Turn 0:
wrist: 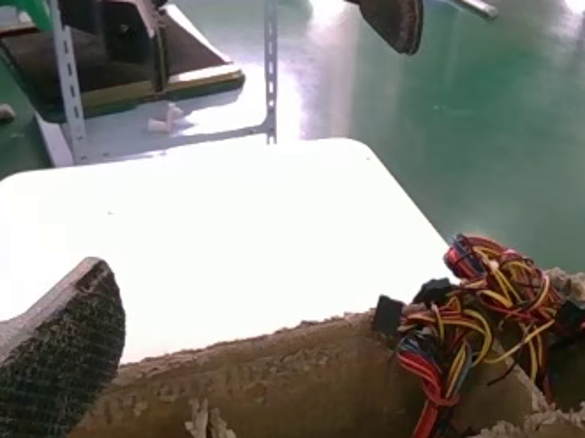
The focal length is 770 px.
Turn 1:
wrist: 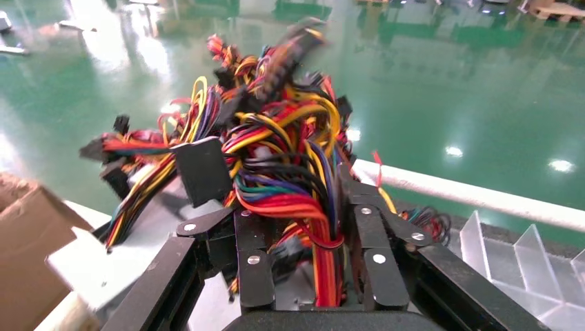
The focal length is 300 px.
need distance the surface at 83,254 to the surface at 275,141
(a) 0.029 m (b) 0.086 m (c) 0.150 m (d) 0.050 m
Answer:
(c) 0.150 m
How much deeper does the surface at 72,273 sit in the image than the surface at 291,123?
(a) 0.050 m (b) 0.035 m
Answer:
(b) 0.035 m
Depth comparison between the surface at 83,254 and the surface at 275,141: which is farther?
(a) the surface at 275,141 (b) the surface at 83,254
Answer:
(b) the surface at 83,254
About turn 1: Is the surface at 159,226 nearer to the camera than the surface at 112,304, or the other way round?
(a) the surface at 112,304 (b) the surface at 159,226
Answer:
(a) the surface at 112,304
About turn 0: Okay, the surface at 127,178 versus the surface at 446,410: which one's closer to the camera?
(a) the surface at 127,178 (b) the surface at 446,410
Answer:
(b) the surface at 446,410
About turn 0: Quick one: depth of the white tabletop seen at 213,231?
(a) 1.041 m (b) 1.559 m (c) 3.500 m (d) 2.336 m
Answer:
(a) 1.041 m
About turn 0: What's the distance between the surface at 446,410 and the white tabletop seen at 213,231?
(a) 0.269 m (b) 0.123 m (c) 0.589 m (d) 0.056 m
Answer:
(c) 0.589 m
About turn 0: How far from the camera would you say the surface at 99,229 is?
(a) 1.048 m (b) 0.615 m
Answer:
(a) 1.048 m
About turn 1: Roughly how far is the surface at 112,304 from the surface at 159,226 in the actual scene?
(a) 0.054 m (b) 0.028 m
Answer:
(a) 0.054 m
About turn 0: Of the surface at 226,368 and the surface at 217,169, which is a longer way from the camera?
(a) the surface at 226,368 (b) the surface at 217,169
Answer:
(b) the surface at 217,169
